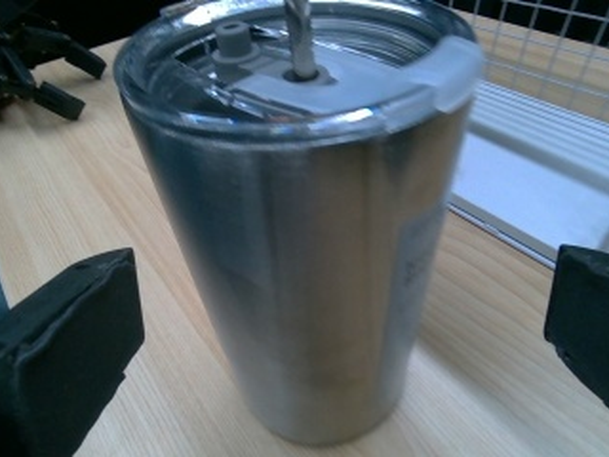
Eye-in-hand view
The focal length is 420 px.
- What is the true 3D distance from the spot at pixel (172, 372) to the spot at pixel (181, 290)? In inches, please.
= 2.2
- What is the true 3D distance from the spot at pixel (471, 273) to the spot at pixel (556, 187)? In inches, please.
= 3.9
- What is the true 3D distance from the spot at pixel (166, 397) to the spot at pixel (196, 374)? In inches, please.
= 0.7
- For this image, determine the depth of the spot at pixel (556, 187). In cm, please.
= 29.2
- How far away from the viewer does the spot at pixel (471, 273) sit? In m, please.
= 0.258
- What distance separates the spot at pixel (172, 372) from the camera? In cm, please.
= 22.8
